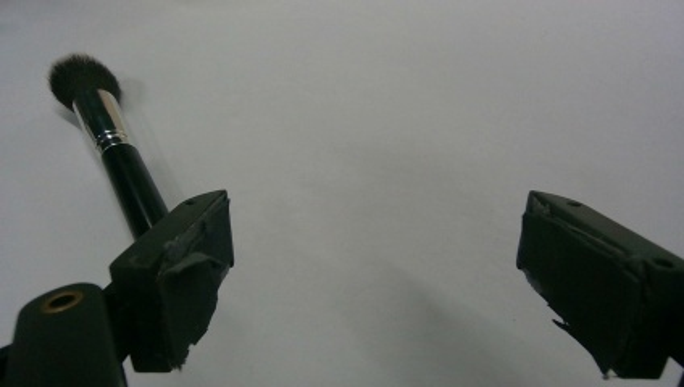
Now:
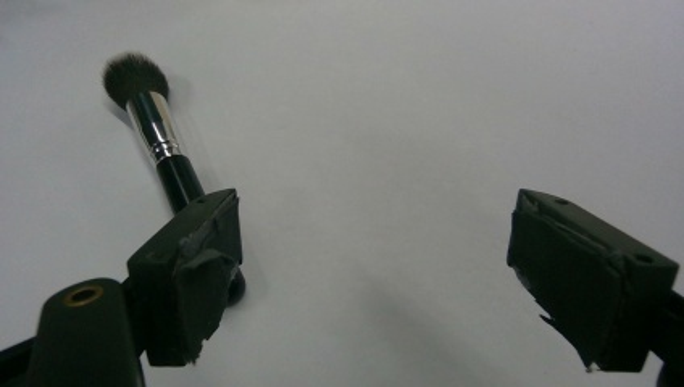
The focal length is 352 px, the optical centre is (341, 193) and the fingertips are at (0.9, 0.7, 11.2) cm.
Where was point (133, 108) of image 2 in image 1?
[79, 106]
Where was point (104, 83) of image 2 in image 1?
[49, 85]
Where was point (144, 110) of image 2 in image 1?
[90, 106]
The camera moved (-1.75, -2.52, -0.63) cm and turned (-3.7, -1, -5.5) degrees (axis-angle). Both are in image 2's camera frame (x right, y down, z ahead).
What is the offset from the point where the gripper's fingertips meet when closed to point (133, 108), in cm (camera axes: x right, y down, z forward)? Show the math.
Match in image 1: (79, 106)
Lens distortion: small
Without the rotation = (79, 106) rotated by (3.7, 1, 5.5) degrees = (94, 58)
Shift in y = 58 - 108 = -50 px
Pixels from centre = 58 - 193 = -135 px
Depth = (focal length · move down - pixels from centre · move ahead) / shift = (352 · (-2.52) - (-135) · (-0.63)) / (-50) = (-887.04 - 85.05) / (-50) = -972.09 / (-50) = 19.4 cm
Right of the camera = (x - centre x) · depth / focal length = (133 - 341) · 19.4 / 352 = -11.5 cm
Down from the camera = (y - centre y) · depth / focal length = (108 - 193) · 19.4 / 352 = -4.7 cm
Offset = (right, down, depth) - fingertips = (-11.5, -4.7, 19.4) - (0.9, 0.7, 11.2) = (-12.4, -5.4, 8.2) cm
If I closed now, would that point be between the fingertips? no
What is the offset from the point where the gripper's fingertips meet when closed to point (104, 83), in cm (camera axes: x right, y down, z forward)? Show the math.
Match in image 1: (49, 85)
Lens distortion: small
Without the rotation = (49, 85) rotated by (3.7, 1, 5.5) degrees = (65, 34)
Shift in y = 34 - 83 = -49 px
Pixels from centre = 34 - 193 = -159 px
Depth = (focal length · move down - pixels from centre · move ahead) / shift = (352 · (-2.52) - (-159) · (-0.63)) / (-49) = (-887.04 - 100.17) / (-49) = -987.21 / (-49) = 20.1 cm
Right of the camera ≈ -13.7 cm
Down from the camera ≈ -6.4 cm
Offset = (right, down, depth) - fingertips = (-13.7, -6.4, 20.1) - (0.9, 0.7, 11.2) = (-14.6, -7.1, 8.9) cm
If I closed now, would that point be between the fingertips? no
